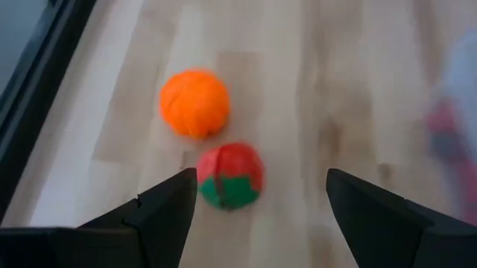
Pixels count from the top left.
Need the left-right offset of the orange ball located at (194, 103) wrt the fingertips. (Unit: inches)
1.6 in to the left
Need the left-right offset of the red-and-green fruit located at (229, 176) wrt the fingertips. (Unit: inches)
0.7 in to the left
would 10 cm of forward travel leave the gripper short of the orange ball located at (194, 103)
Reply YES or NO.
NO
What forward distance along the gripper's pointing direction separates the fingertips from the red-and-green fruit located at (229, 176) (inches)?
1.1 in
